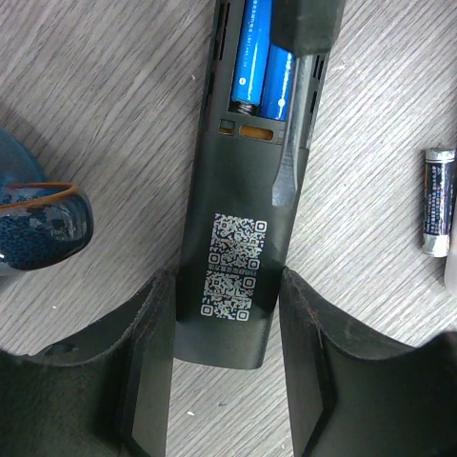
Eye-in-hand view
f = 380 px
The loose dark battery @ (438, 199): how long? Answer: 1.7 inches end to end.
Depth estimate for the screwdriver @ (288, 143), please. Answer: It's 4.9 inches away.
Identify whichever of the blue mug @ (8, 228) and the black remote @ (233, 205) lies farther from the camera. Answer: The black remote, it's more distant.
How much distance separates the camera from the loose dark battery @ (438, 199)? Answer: It's about 5.5 inches away.
